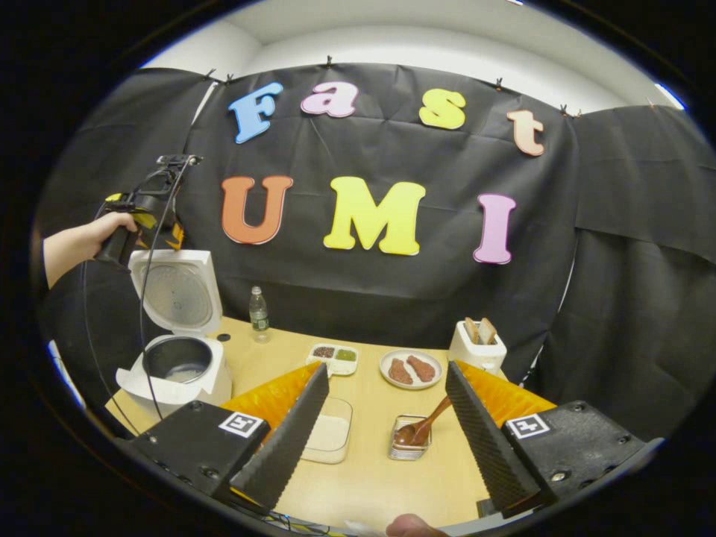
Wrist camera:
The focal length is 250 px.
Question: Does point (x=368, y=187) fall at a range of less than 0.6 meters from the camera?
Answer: no

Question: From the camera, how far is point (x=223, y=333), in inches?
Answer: 31.0

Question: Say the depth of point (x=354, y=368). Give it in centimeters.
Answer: 67.3

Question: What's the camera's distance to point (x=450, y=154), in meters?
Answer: 0.789

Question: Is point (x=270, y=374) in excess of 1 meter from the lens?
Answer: no

